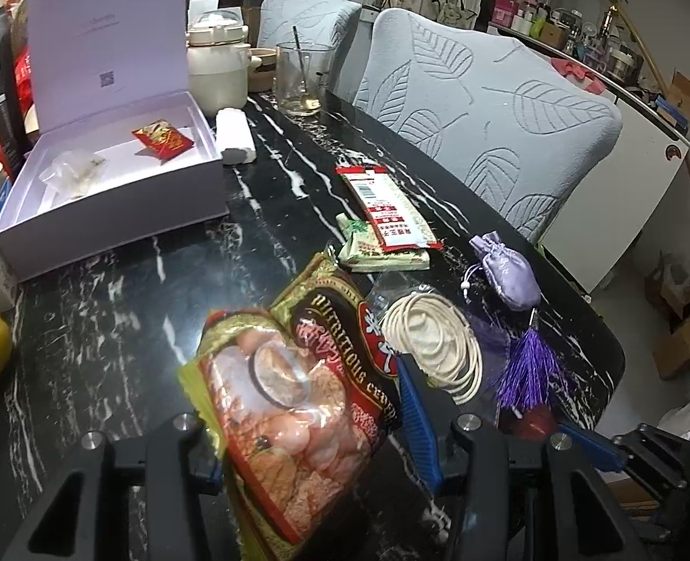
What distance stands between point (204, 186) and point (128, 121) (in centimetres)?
22.8

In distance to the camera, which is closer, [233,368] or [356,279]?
[233,368]

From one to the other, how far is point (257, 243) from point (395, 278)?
118 mm

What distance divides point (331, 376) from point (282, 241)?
0.199 m

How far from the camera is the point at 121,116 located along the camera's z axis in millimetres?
314

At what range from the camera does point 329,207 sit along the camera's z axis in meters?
0.308

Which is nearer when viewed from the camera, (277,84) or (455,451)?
(455,451)

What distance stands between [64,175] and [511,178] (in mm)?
545

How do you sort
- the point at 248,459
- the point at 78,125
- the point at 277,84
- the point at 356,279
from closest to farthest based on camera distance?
the point at 248,459 → the point at 356,279 → the point at 78,125 → the point at 277,84

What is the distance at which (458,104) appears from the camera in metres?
0.428

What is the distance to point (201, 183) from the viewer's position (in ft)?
0.795

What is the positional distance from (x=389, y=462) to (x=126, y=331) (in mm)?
193

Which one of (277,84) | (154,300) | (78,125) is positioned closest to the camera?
(154,300)

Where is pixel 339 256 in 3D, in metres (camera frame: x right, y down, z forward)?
(-0.005, -0.019, 0.255)

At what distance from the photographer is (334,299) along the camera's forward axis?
3.95 inches

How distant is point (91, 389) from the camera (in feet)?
0.509

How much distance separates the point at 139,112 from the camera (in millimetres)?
326

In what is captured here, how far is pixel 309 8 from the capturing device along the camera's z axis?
640 mm

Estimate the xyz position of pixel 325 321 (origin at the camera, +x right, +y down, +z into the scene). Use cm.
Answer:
(-0.6, 1.2, 9.5)

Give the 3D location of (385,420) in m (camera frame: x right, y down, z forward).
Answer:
(0.013, 0.044, 0.096)

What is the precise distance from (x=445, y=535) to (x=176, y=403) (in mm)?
179

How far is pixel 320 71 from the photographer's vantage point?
0.400 m

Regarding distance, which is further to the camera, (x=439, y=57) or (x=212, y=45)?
(x=439, y=57)
